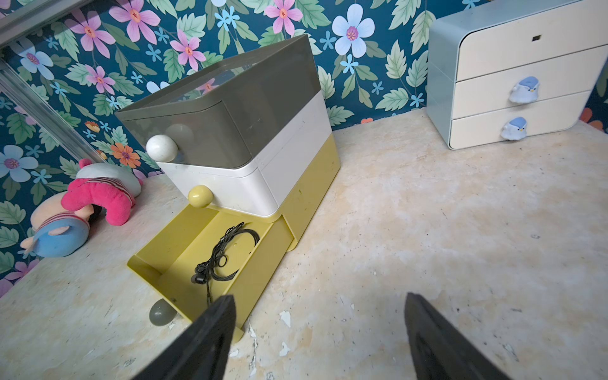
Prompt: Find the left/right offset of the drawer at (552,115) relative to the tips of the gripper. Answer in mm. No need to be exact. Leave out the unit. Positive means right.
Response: 352

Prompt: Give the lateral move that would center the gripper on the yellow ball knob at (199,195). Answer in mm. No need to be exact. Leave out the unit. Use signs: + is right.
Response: -149

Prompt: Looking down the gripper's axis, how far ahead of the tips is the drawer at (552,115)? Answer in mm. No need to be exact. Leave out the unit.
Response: 267

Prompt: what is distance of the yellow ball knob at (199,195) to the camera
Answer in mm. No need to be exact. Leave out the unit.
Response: 273

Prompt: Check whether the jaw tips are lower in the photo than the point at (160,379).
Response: no

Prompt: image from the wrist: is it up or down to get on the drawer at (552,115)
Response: up

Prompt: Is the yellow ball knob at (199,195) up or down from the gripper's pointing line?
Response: down

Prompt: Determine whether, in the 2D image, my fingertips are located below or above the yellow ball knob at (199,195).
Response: below

